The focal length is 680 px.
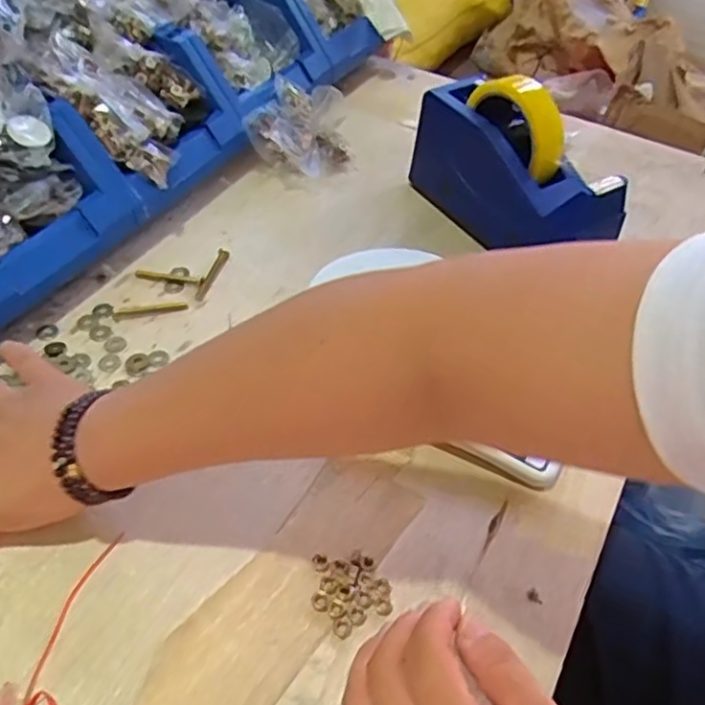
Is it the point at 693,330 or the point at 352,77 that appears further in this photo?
the point at 352,77

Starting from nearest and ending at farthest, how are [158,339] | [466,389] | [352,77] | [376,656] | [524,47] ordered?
[466,389] → [376,656] → [158,339] → [352,77] → [524,47]

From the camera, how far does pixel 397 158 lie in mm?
713

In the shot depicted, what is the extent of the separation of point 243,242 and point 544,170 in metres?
0.261

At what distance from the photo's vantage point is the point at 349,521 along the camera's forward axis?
0.424 metres

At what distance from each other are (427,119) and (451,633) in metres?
0.463

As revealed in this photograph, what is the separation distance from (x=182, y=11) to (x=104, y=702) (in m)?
0.590

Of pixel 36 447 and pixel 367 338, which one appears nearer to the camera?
pixel 367 338

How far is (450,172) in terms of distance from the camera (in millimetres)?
618

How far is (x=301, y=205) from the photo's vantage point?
25.59 inches

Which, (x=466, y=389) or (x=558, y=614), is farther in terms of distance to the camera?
(x=558, y=614)

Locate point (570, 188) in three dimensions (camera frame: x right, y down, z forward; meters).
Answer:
(0.167, -0.126, 0.525)

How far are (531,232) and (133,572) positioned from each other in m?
0.390

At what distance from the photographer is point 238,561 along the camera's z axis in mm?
404

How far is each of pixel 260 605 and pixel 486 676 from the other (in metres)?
0.139

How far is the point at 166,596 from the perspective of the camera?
15.29 inches

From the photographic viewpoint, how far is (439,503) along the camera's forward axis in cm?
43.8

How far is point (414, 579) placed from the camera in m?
0.403

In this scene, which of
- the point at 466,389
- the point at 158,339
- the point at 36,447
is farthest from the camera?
the point at 158,339

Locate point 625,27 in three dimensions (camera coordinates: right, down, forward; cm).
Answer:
(46.9, -56.0, 117.6)

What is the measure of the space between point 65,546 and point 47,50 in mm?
392

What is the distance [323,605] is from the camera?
1.273 feet

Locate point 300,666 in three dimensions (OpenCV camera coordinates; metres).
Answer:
(-0.028, 0.170, 0.370)
